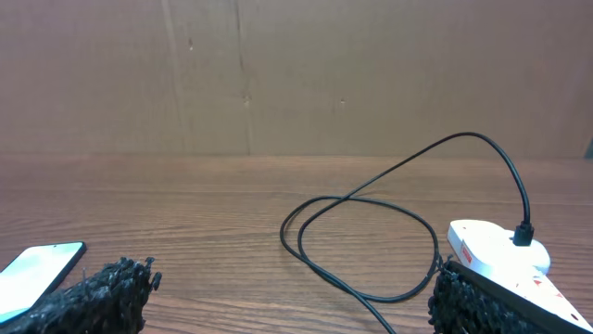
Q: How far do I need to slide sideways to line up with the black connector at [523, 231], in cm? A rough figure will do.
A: Something like 23 cm to the right.
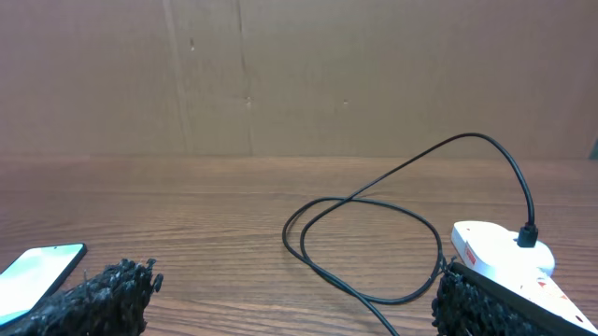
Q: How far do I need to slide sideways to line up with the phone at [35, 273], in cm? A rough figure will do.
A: Something like 29 cm to the left.
